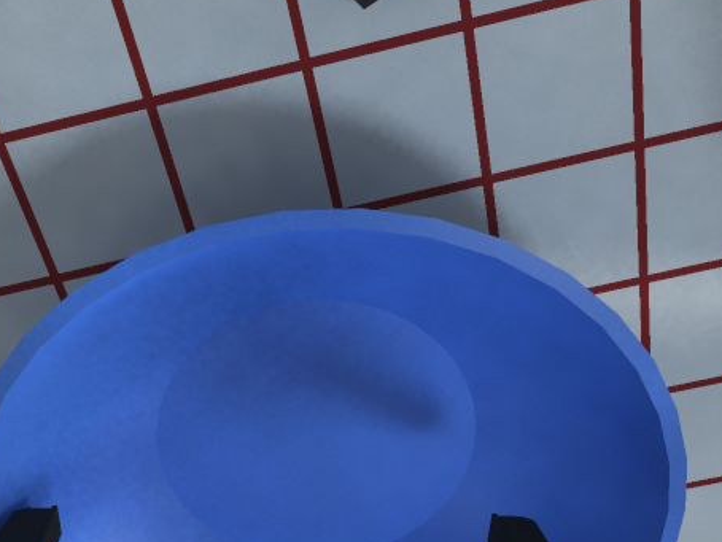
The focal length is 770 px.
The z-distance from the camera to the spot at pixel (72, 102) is 5.3 inches.
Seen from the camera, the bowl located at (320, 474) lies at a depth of 6.6 inches.
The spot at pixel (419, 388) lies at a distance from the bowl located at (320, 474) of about 1.2 inches.
